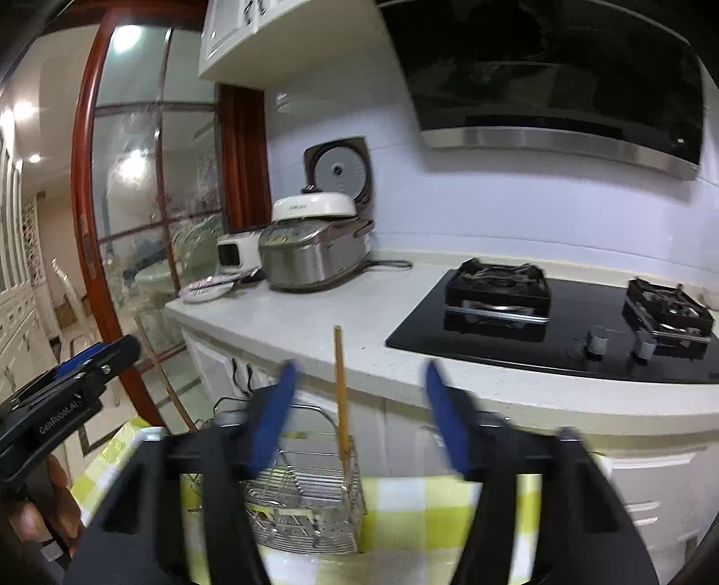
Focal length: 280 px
(1) hey which is further back, the surface at [450, 488] or the surface at [423, 187]
Return JSON.
Solution: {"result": "surface at [423, 187]"}
(2) What's the depth of the surface at [469, 488] in this frame? I need it in centimeters. Return JSON.
Solution: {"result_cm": 26.6}
(3) At what distance from the camera does the surface at [558, 121] appear? I need it in centimeters. Return JSON.
Solution: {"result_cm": 44.6}
(4) the depth at the surface at [249, 328]? I need it in centimeters. Return JSON.
Solution: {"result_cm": 54.8}
